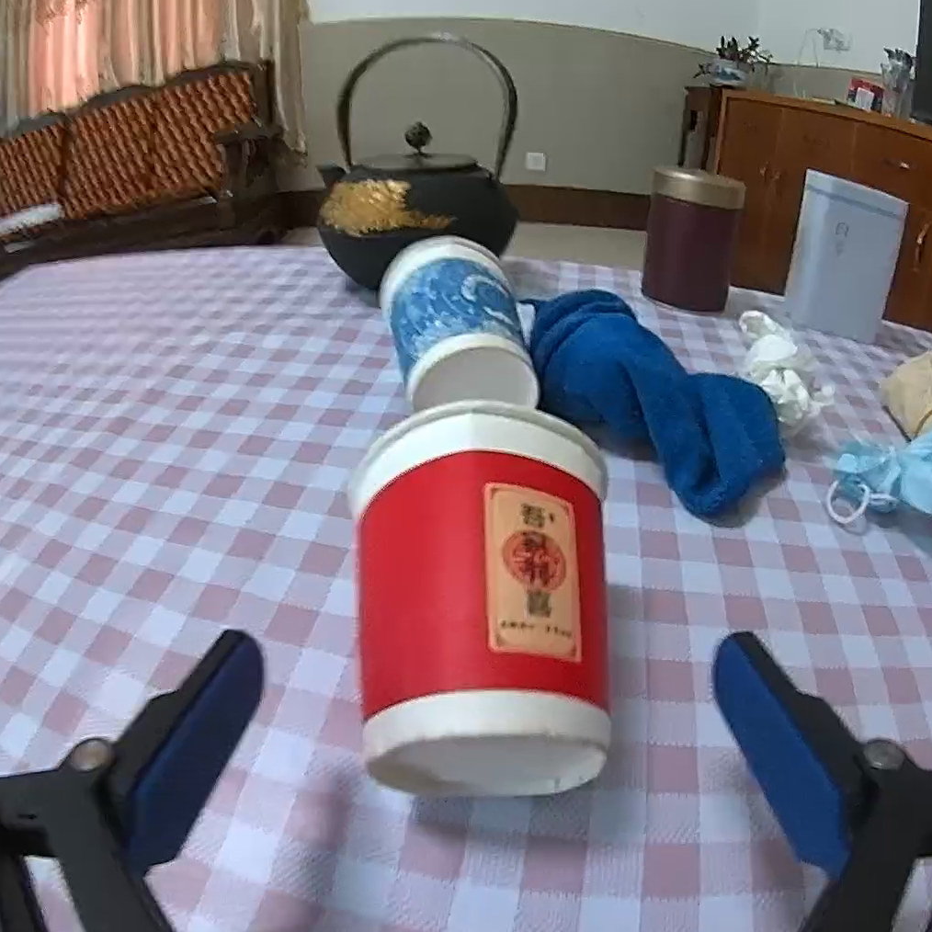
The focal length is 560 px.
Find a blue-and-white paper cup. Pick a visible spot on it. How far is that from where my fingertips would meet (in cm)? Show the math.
Where the fingertips would meet: pixel (480, 623), depth ≈ 13.1 cm
Blue-and-white paper cup: pixel (450, 309), depth ≈ 22.4 cm
Forward = object depth - fingertip depth = 22.4 - 13.1 = 9.3 cm
Right of the fingertips ≈ -1.2 cm
Down from the fingertips ≈ -10.4 cm
Straight-line distance = √(forward² + right² + down²) = √(9.3² + (-1.2)² + (-10.4)²) = 14.0 cm
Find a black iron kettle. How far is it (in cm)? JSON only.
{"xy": [389, 201], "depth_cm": 32.9}
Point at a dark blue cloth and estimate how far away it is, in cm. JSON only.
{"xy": [710, 429], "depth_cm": 21.8}
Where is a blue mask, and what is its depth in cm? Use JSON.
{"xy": [930, 475], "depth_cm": 18.3}
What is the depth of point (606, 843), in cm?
11.3
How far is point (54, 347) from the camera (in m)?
0.329
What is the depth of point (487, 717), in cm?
9.3
